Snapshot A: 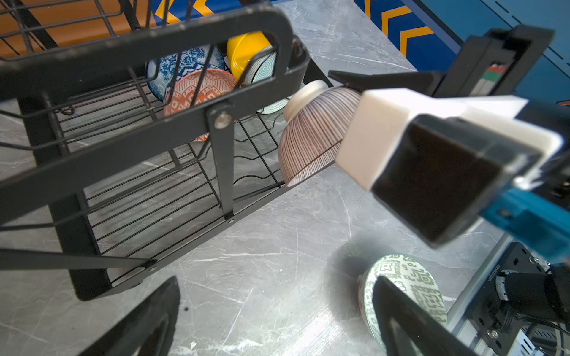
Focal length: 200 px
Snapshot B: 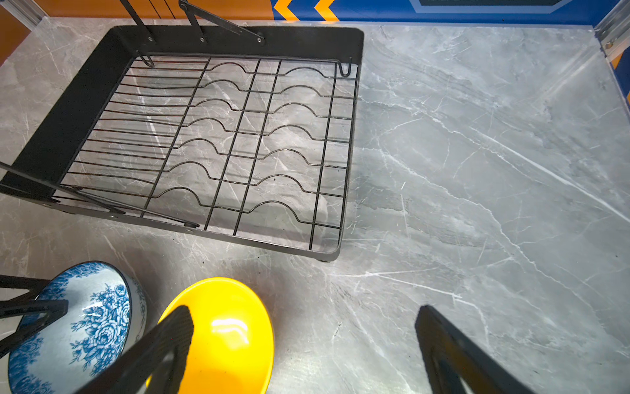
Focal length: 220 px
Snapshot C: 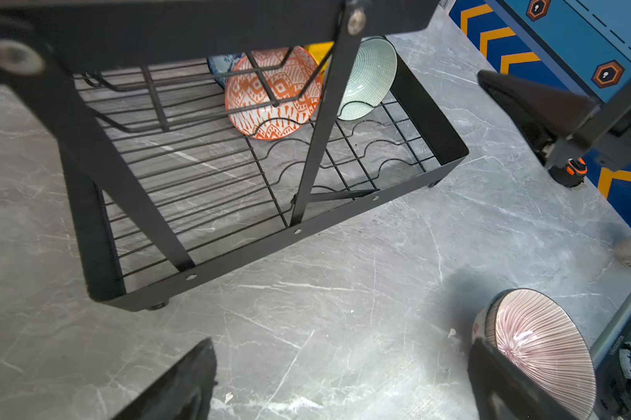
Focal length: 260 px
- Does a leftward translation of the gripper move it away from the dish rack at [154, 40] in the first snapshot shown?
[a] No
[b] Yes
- [a]
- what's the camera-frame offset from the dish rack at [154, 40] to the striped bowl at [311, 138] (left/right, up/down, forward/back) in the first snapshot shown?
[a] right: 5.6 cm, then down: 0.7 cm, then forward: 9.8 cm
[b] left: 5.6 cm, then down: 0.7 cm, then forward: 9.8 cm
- [a]
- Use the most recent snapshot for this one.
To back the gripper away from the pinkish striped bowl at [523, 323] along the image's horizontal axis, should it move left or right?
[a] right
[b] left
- [b]
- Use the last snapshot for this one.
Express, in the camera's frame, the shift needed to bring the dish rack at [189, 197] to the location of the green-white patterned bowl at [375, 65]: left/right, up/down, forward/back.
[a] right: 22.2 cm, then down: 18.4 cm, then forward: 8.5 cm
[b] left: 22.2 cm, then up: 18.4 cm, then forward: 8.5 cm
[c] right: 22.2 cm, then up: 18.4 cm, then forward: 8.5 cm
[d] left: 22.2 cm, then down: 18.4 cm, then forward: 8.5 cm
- [c]
